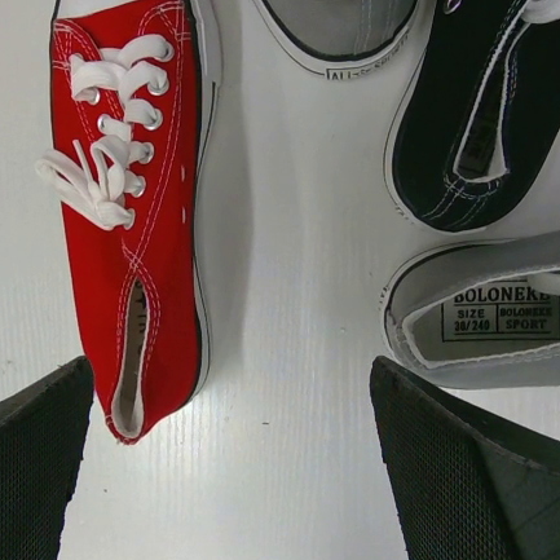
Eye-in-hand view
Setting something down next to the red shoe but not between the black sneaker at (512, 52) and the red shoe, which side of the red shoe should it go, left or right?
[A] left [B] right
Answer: A
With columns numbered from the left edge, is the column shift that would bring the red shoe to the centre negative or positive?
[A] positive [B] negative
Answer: A
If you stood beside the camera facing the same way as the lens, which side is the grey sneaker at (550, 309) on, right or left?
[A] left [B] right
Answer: B
